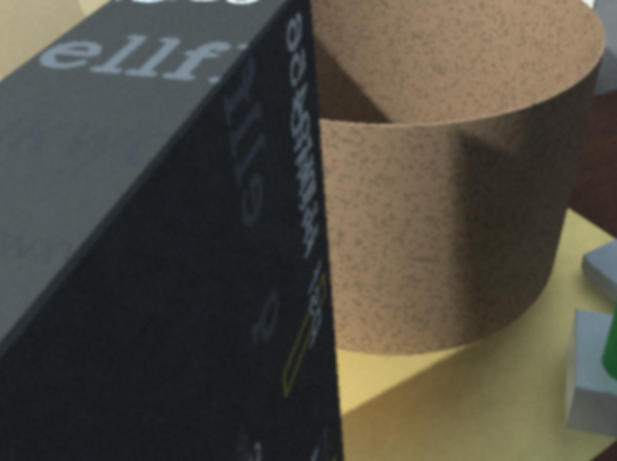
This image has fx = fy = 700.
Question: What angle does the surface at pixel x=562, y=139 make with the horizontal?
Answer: 89 degrees

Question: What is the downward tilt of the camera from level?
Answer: 40 degrees

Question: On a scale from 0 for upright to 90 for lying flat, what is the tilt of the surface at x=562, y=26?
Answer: 1 degree

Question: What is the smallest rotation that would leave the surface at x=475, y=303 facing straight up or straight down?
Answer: 88 degrees

